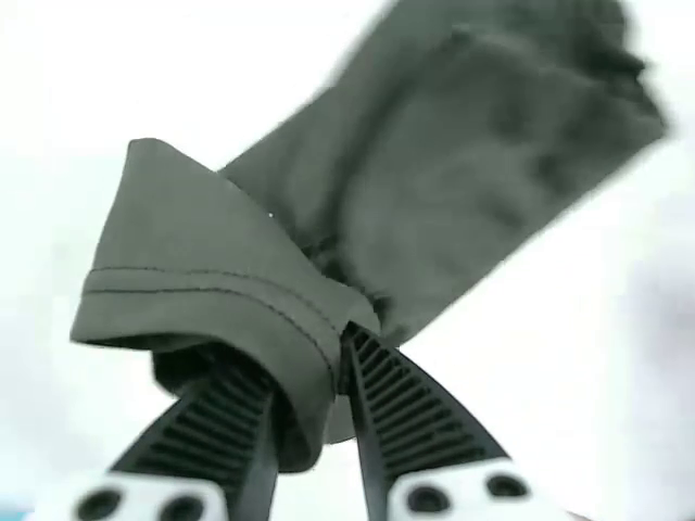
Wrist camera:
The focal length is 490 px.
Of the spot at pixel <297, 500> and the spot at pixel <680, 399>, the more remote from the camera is the spot at pixel <297, 500>.
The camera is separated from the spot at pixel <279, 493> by 28.3cm.
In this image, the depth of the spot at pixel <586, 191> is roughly 21.9cm.
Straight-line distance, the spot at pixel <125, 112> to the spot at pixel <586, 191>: 21.7cm.
